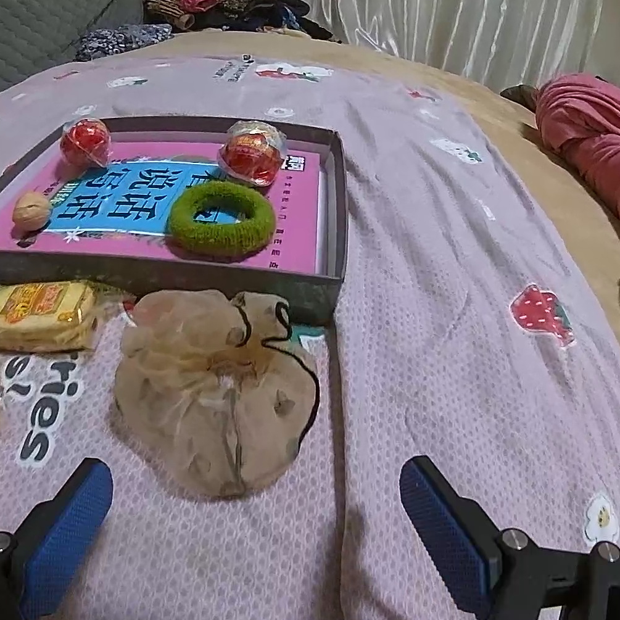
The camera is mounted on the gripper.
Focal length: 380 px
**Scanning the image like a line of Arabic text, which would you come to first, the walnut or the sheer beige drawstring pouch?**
the sheer beige drawstring pouch

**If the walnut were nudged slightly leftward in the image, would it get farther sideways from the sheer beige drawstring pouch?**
yes

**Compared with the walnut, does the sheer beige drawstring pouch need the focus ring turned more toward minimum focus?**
yes

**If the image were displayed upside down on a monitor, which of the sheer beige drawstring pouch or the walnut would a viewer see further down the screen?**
the walnut

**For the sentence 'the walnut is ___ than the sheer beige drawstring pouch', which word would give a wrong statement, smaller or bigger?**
bigger

